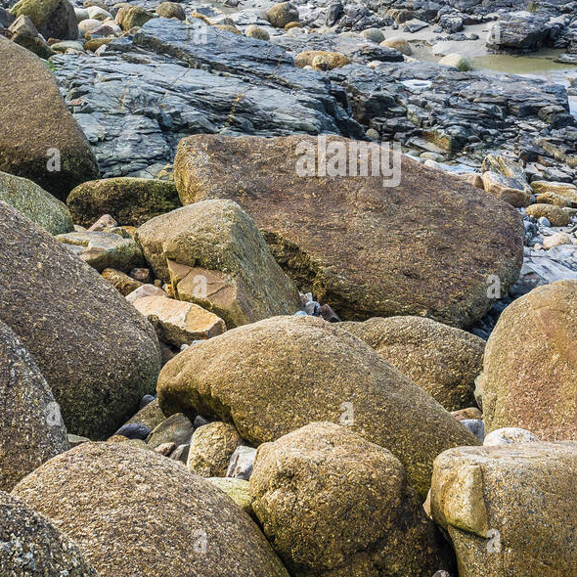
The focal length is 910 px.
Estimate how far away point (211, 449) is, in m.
3.635
